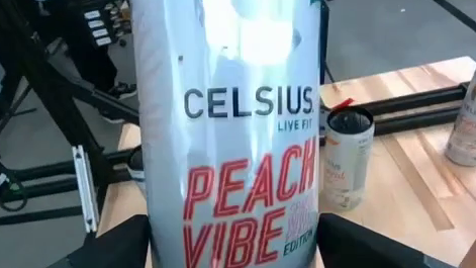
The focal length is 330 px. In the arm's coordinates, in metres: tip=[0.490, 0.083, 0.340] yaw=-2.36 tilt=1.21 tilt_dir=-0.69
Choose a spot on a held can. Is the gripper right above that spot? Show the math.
Held can: at (236, 187)
Spot straight below the gripper: (241, 231)
Error right in the picture ≈ 0.003 m
Error up in the picture ≈ -0.007 m, after correcting for the viewing angle (in raw pixels, the point is above the landing spot)
Picture right, in the arm's axes = (cos(yaw), sin(yaw)) = (cos(-2.36), sin(-2.36)) = (-0.710, -0.704)
Picture up, in the arm's axes = (-sin(yaw), cos(yaw)) = (0.704, -0.710)
Move = error right × picture right + error up × picture up = 0.003 × (-0.710, -0.704) + (-0.007) × (0.704, -0.710) = (-0.007, 0.003) m
New position = tip + move = (0.490, 0.083) + (-0.007, 0.003) = (0.483, 0.086) m
Length of the move = √((-0.007)² + 0.003²) = 0.008 m
Lined up (within 0.02 m)? 0.008 < 0.02, so yes
